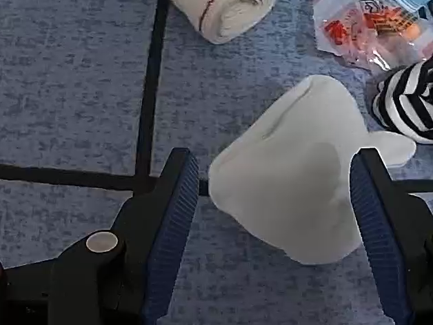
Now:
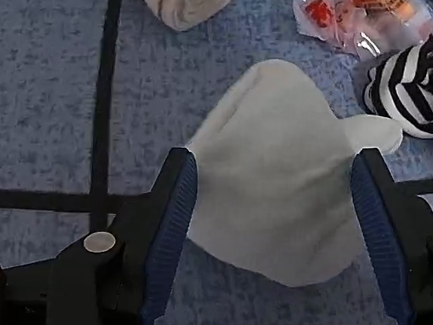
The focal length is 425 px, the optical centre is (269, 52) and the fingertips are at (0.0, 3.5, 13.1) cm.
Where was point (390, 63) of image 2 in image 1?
[396, 77]
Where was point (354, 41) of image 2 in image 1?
[367, 57]
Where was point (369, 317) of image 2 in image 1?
[365, 294]
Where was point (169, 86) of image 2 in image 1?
[206, 90]
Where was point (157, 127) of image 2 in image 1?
[194, 123]
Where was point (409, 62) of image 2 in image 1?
[412, 76]
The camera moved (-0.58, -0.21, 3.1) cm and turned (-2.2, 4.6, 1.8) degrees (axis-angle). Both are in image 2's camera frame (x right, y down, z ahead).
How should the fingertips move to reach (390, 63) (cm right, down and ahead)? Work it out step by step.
In image 1: (396, 77)
Lens distortion: small
Corrected for the turn = (396, 77) rotated by (2.2, -4.6, -1.8) degrees = (360, 57)
Parallax in x = 360 - 390 = -30 px
Pixels from centre = 360 - 269 = 91 px
Depth = (focal length * move right - pixels from centre * move ahead) / parallax = (425 * (-0.58) - 91 * 3.1) / (-30) = (-246.5 - 282.1) / (-30) = -528.6 / (-30) = 17.6 cm
Right of the camera = (x - centre x) * depth / focal length = (390 - 269) * 17.6 / 425 = 5.0 cm
Down from the camera = (y - centre y) * depth / focal length = (63 - 52) * 17.6 / 425 = 0.5 cm
From the fingertips = (right, down, depth) - fingertips = (5.0, 0.5, 17.6) - (0.0, 3.5, 13.1) = (5.0, -3.0, 4.5) cm
Would the fingertips close on that exact spot? no
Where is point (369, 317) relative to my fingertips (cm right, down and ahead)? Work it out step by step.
In image 1: (365, 294)
Lens distortion: too large to triangulate
Estimated depth: about 12.9 cm
Right of the camera: about 3.6 cm
Down from the camera: about 9.6 cm
From the fingertips = (right, down, depth) - fingertips = (3.6, 9.6, 12.9) - (0.0, 3.5, 13.1) = (3.6, 6.1, -0.2) cm
Would the fingertips close on that exact spot? no
